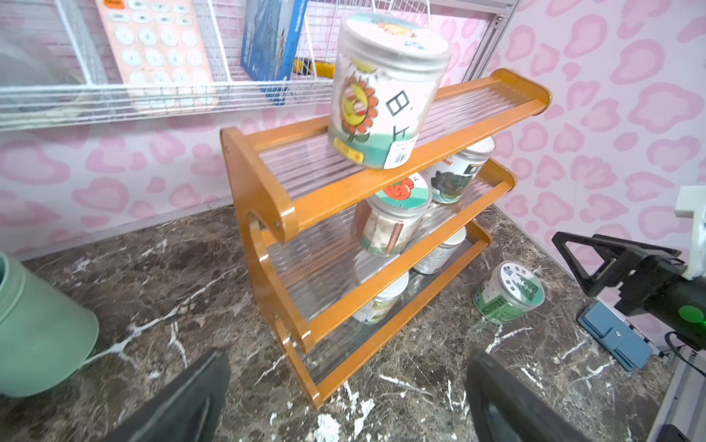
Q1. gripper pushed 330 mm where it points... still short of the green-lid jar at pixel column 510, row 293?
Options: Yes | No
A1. No

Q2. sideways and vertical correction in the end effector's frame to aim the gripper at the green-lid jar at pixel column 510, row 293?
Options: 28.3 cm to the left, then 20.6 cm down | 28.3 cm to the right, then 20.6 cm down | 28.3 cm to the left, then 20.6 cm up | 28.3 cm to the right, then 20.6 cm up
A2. 28.3 cm to the right, then 20.6 cm down

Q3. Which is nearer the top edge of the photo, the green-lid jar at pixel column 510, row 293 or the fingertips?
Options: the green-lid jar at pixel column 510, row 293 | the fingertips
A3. the green-lid jar at pixel column 510, row 293

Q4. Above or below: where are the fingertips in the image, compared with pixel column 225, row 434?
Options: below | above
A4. above

